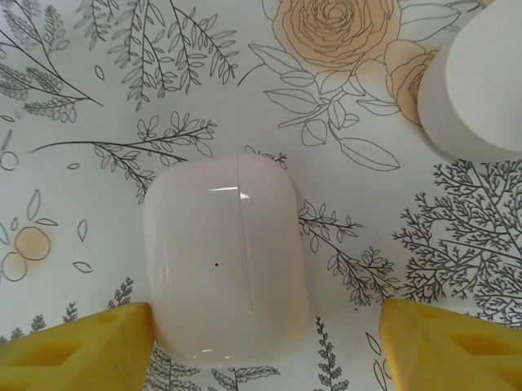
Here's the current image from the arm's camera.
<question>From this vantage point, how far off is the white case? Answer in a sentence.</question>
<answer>The white case is at a depth of 0.088m.</answer>
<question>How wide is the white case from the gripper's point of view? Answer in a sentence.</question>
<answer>The white case is roughly 0.046m across.</answer>
